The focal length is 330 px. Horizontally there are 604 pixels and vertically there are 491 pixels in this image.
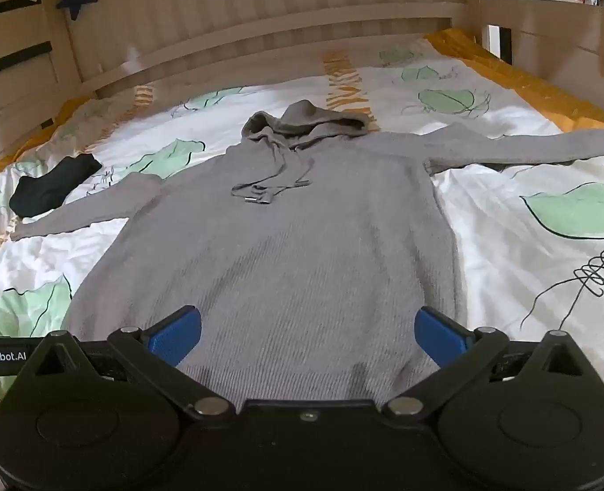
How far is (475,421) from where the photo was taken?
0.049m

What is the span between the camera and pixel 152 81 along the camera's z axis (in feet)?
4.247

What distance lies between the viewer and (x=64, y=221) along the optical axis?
0.528 metres

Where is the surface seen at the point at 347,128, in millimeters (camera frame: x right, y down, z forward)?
(77, -200, 538)

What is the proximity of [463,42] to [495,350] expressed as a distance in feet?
4.044

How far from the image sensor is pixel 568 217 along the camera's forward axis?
198 millimetres

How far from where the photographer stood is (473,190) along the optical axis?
322 mm

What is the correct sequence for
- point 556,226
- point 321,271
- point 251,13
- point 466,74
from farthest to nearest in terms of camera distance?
1. point 251,13
2. point 466,74
3. point 321,271
4. point 556,226

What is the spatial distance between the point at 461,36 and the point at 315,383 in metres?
1.265

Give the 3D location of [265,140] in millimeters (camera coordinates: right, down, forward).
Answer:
(-65, -185, 563)

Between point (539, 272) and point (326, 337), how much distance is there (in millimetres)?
167

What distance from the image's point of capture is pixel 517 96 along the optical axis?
1.774 feet

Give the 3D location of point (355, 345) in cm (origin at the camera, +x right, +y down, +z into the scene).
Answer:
(3.9, 7.4, 23.4)

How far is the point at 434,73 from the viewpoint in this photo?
791mm

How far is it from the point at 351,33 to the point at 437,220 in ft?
3.913

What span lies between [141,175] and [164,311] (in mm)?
368

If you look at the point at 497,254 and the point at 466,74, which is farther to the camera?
the point at 466,74

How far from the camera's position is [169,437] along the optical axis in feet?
0.155

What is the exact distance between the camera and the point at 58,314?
330 mm

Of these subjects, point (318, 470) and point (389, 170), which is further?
point (389, 170)

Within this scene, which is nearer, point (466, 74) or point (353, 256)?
point (353, 256)

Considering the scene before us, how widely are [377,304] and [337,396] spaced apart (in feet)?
0.268

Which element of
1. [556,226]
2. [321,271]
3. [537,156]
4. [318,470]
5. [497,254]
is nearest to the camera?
[318,470]
